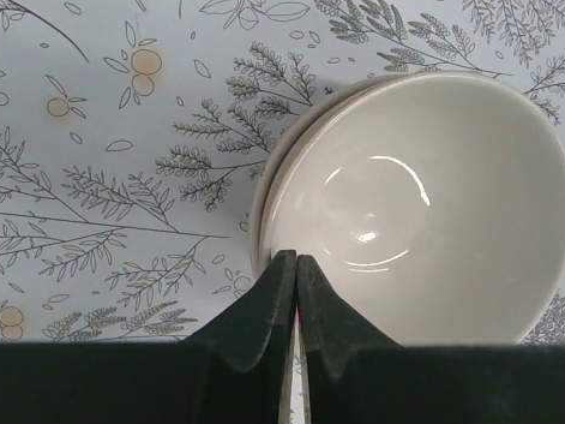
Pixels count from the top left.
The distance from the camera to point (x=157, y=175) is 8.6 in.
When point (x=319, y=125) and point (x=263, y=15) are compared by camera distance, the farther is point (x=263, y=15).
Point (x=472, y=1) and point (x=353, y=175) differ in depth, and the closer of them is point (x=353, y=175).
